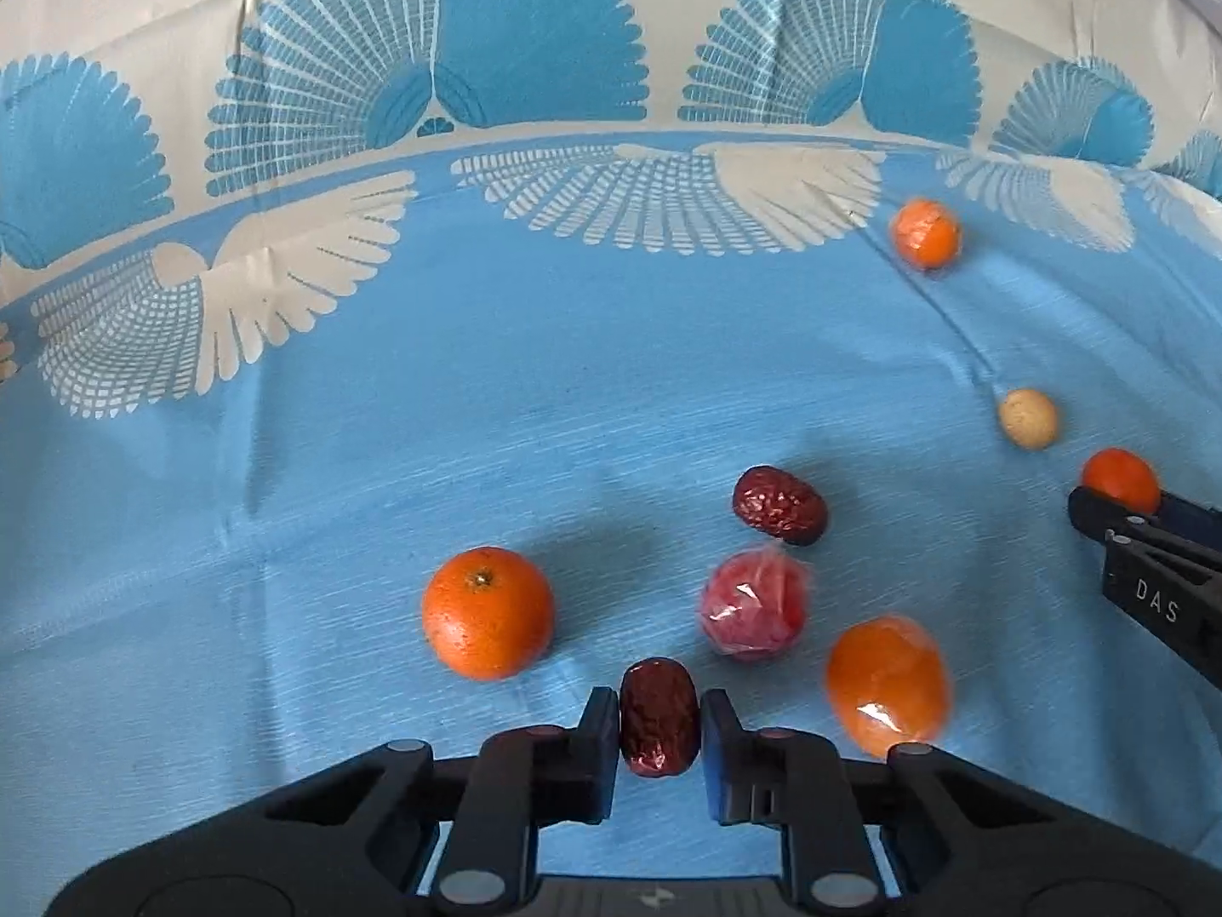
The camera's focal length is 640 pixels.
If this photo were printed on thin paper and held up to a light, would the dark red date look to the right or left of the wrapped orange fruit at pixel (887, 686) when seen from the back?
Right
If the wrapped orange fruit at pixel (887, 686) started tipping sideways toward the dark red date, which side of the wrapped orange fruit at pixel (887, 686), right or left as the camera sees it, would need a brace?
Left
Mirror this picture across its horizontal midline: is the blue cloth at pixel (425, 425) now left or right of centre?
Left
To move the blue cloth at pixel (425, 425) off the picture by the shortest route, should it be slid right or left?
Left
